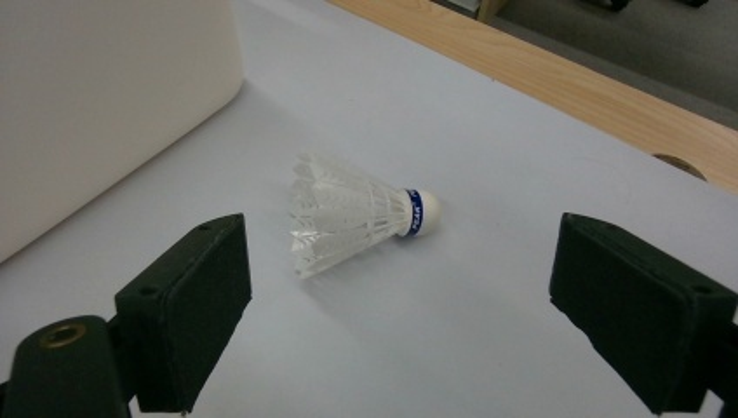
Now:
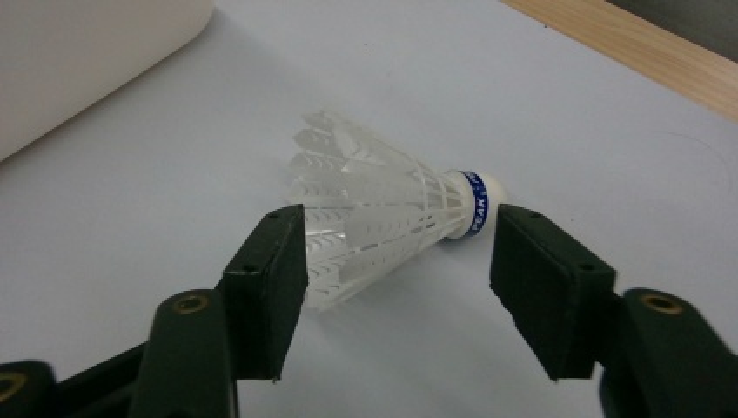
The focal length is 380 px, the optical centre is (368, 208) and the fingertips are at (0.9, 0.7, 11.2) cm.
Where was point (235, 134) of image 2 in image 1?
[254, 169]
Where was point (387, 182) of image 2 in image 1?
[344, 196]
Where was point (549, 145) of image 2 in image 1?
[485, 169]
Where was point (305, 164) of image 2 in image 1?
[301, 187]
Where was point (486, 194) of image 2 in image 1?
[421, 204]
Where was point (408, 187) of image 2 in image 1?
[359, 199]
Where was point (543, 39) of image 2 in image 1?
[490, 90]
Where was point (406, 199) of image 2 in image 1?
[357, 207]
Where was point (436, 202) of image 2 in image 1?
[381, 210]
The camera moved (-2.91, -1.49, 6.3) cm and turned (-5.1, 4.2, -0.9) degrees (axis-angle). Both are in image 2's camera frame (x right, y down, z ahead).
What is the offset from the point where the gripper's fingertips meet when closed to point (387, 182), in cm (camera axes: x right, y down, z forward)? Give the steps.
Match in image 1: (344, 196)
Lens distortion: small
Without the rotation = (344, 196) rotated by (5.1, -4.2, 0.9) degrees = (316, 161)
Parallax in x = 316 - 387 = -71 px
Pixels from centre = 316 - 368 = -52 px
Depth = (focal length * move right - pixels from centre * move ahead) / parallax = (380 * (-2.91) - (-52) * 6.3) / (-71) = (-1105.8 - (-327.6)) / (-71) = -778.2 / (-71) = 11.0 cm
Right of the camera = (x - centre x) * depth / focal length = (387 - 368) * 11.0 / 380 = 0.6 cm
Down from the camera = (y - centre y) * depth / focal length = (182 - 208) * 11.0 / 380 = -0.8 cm
Offset = (right, down, depth) - fingertips = (0.6, -0.8, 11.0) - (0.9, 0.7, 11.2) = (-0.3, -1.5, -0.2) cm
Would closing now pinch that exact spot? maybe
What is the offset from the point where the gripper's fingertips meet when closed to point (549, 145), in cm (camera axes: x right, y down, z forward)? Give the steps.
Match in image 1: (485, 169)
Lens distortion: small
Without the rotation = (485, 169) rotated by (5.1, -4.2, 0.9) degrees = (457, 137)
Parallax in x = 457 - 549 = -92 px
Pixels from centre = 457 - 368 = 89 px
Depth = (focal length * move right - pixels from centre * move ahead) / parallax = (380 * (-2.91) - 89 * 6.3) / (-92) = (-1105.8 - 560.7) / (-92) = -1666.5 / (-92) = 18.1 cm
Right of the camera = (x - centre x) * depth / focal length = (549 - 368) * 18.1 / 380 = 8.6 cm
Down from the camera = (y - centre y) * depth / focal length = (145 - 208) * 18.1 / 380 = -3.0 cm
Offset = (right, down, depth) - fingertips = (8.6, -3.0, 18.1) - (0.9, 0.7, 11.2) = (7.7, -3.7, 6.9) cm
Would closing now pinch that exact spot? no
